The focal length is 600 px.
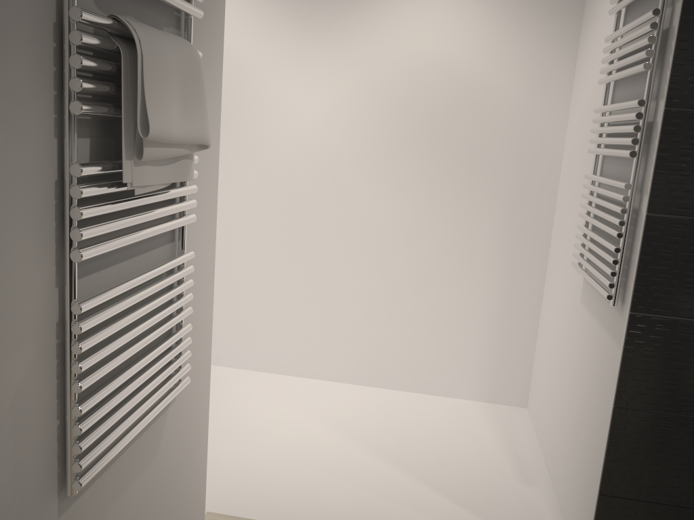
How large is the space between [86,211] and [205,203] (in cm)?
63

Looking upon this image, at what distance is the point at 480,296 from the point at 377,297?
0.50 meters

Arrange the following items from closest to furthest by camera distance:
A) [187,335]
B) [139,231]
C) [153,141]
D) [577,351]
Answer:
[153,141], [139,231], [187,335], [577,351]

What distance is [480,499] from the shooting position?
7.22 ft

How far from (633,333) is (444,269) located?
1.30 metres

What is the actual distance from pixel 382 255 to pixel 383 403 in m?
0.72

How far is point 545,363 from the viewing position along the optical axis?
8.75 ft

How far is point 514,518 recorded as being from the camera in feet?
6.89

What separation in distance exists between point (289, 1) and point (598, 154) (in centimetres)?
159

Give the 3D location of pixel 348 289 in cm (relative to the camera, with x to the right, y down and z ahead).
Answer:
(1, 25, 302)

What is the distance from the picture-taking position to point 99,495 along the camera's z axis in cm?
120

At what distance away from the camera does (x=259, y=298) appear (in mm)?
3099

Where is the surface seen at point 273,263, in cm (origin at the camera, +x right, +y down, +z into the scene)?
(-37, 12, 306)

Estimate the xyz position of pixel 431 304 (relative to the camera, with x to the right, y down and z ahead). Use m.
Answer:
(0.42, 0.32, 2.97)

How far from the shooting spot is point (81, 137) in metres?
1.01

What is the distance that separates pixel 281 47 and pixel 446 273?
1.34 m

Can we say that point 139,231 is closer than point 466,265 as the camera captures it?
Yes

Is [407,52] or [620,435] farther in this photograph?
[407,52]

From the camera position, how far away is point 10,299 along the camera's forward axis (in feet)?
2.88

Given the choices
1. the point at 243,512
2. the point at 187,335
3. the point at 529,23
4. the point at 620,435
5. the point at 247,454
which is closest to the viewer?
the point at 187,335

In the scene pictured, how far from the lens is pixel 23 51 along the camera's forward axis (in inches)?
33.5

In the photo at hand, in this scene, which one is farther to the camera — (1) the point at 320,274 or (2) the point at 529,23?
(1) the point at 320,274

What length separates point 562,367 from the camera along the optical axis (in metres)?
2.36
